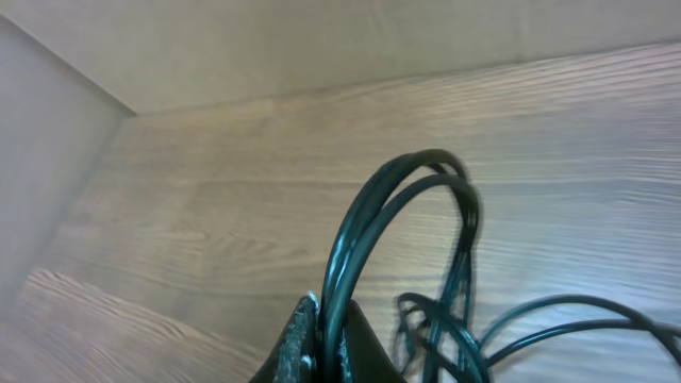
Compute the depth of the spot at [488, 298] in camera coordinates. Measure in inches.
11.8 inches

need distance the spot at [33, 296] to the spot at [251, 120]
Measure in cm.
54.8 centimetres

